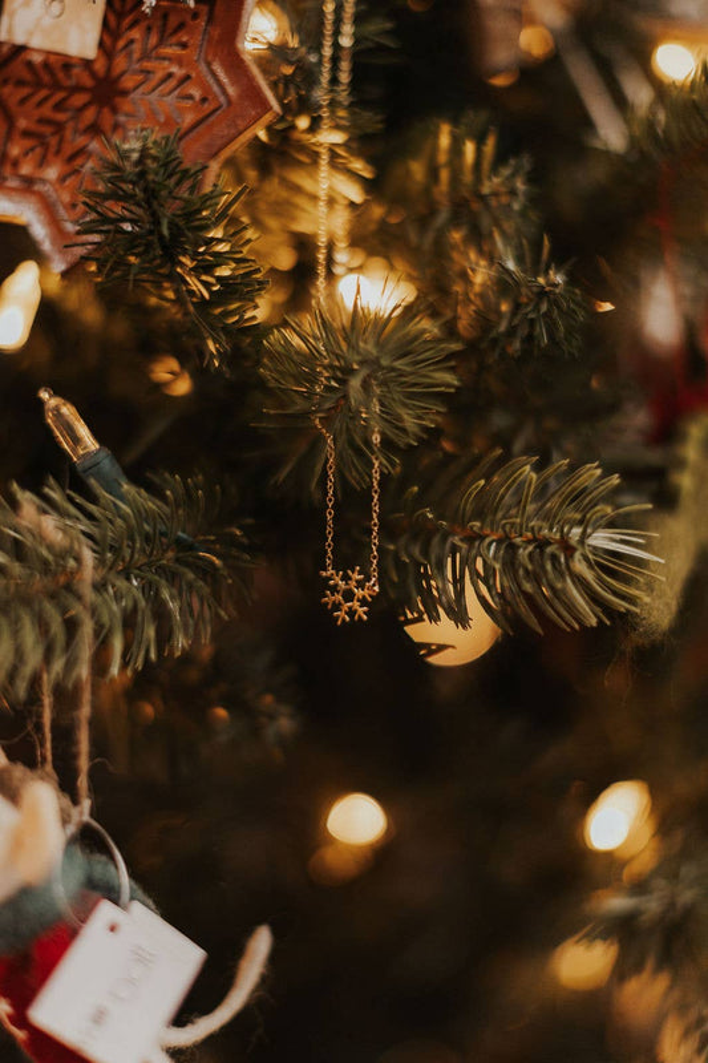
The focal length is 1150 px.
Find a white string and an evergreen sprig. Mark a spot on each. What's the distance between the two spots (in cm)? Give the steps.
White string: at (231, 998), depth ≈ 26.3 cm
Evergreen sprig: at (517, 546), depth ≈ 22.5 cm
Difference across the image ≈ 12.0 cm
Depth difference = 26.3 - 22.5 = 3.8 cm
Straight-line distance = √(difference across the image² + depth difference²) = √(12.0² + 3.8²) = 12.6 cm
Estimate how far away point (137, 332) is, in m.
0.28
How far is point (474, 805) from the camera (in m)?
0.29
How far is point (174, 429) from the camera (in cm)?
28.2
